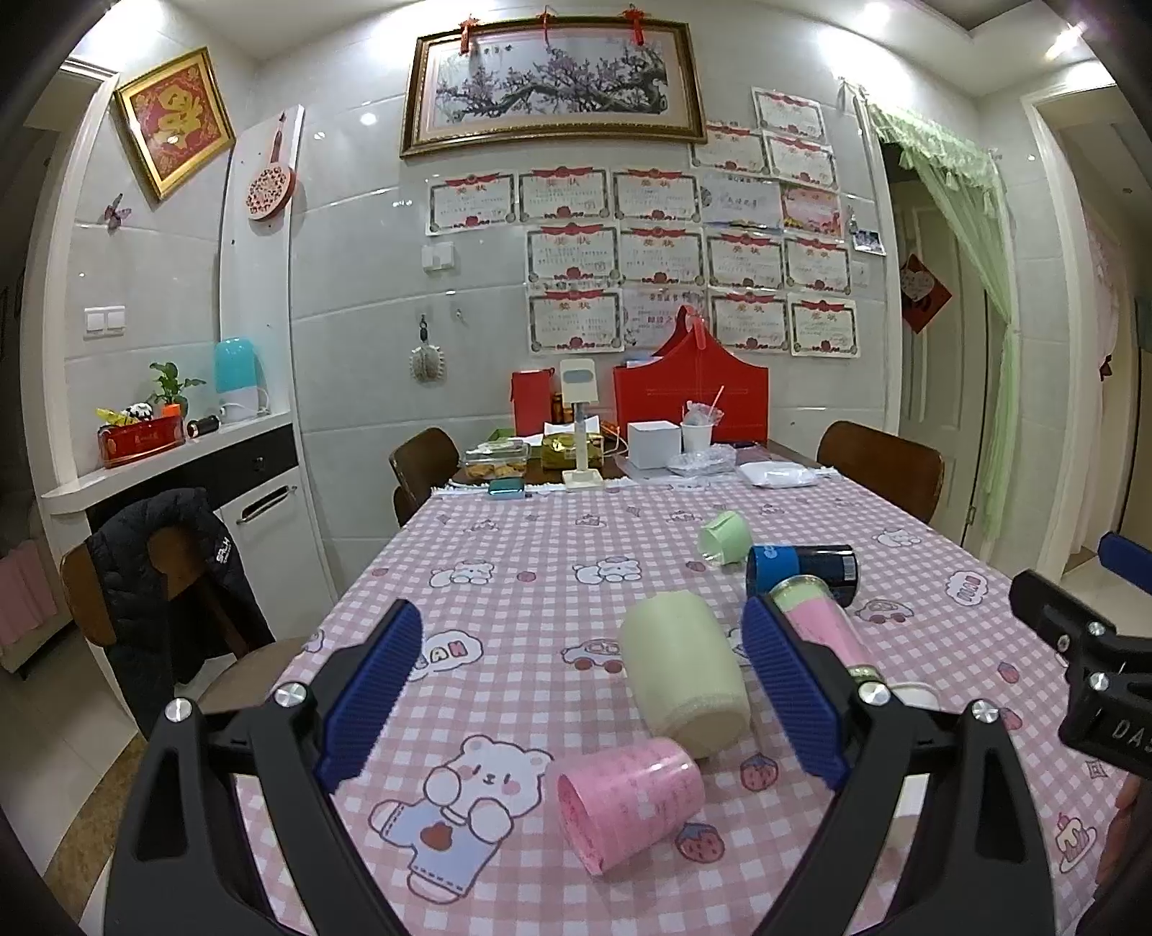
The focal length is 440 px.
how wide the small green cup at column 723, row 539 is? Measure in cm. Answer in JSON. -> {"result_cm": 6.4}
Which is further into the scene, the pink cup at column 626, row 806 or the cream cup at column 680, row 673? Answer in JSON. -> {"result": "cream cup"}
